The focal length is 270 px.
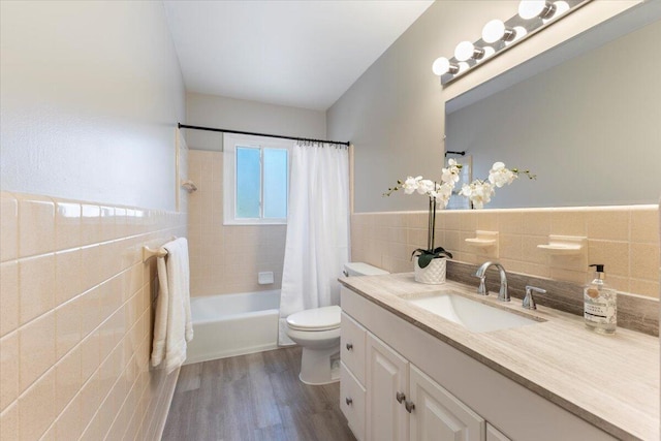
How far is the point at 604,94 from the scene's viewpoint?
902 mm

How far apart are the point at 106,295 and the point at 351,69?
2.43 m

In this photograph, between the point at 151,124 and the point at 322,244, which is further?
the point at 322,244

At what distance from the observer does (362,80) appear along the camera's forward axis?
8.23ft

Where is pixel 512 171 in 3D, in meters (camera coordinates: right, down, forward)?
(0.79, -0.21, 1.18)

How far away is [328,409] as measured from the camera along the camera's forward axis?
1692 millimetres

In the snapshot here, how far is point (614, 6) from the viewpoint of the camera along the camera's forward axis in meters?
0.89

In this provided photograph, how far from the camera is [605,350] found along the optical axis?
67 centimetres

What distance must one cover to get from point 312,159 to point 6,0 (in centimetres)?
216

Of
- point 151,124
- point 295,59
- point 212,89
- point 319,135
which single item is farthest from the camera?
point 319,135

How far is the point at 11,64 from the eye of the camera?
17.7 inches

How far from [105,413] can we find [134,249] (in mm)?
512

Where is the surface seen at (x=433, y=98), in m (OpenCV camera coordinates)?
(0.63, -0.75, 1.67)

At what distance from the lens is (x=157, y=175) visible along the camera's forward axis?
1506 millimetres

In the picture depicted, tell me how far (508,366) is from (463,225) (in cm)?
88

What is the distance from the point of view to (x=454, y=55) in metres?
1.47

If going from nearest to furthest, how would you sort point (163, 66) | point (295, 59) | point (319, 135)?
point (163, 66) < point (295, 59) < point (319, 135)

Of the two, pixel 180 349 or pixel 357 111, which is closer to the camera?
pixel 180 349

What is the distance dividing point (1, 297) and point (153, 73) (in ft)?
4.61

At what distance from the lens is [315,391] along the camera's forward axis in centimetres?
187

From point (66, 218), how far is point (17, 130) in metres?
0.18

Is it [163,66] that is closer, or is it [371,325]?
[371,325]

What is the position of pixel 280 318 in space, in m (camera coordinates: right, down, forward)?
(-0.45, 0.88, 2.45)
